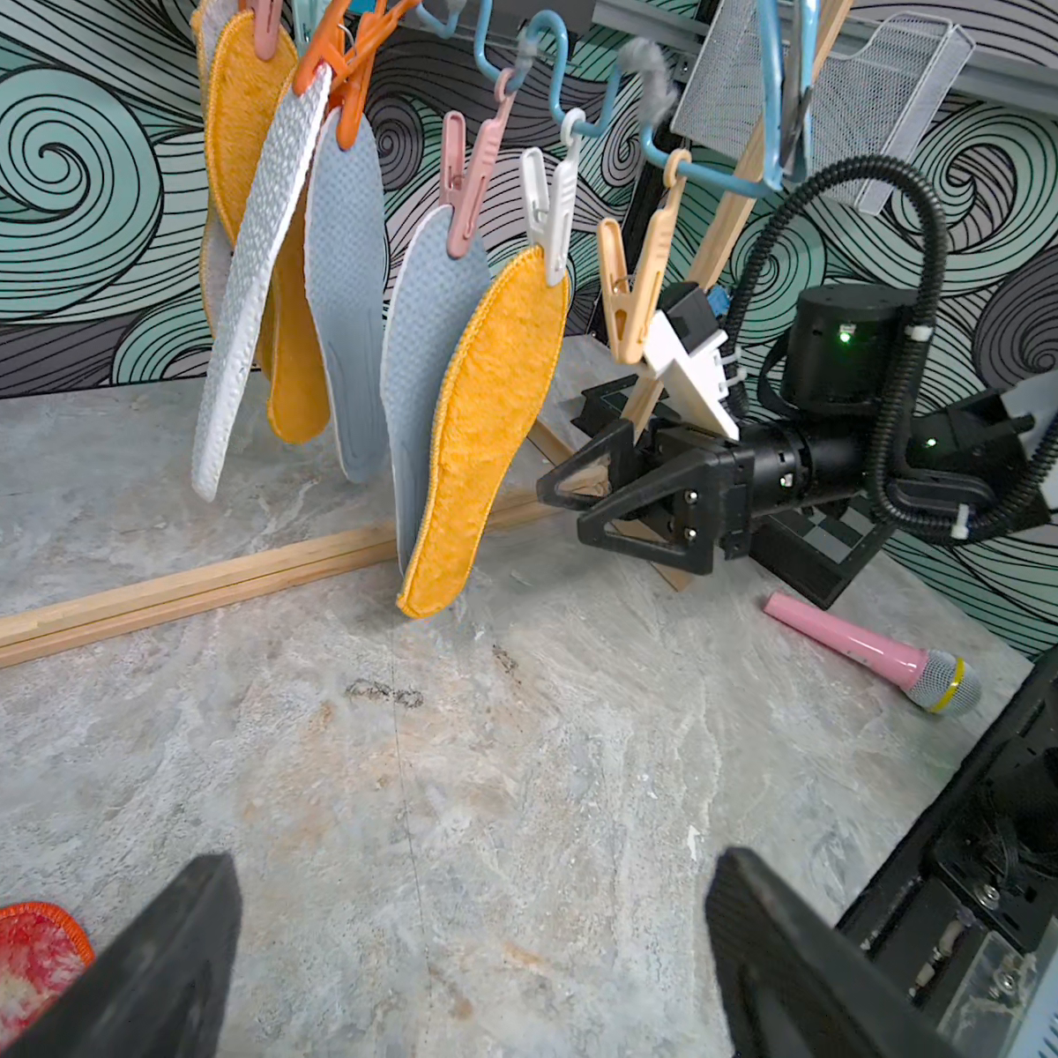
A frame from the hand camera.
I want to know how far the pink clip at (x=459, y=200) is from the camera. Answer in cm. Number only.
30.8
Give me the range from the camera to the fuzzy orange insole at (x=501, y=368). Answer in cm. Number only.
33.2
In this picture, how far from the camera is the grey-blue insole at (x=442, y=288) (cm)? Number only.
33.2
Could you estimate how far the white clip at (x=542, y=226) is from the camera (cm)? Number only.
30.2
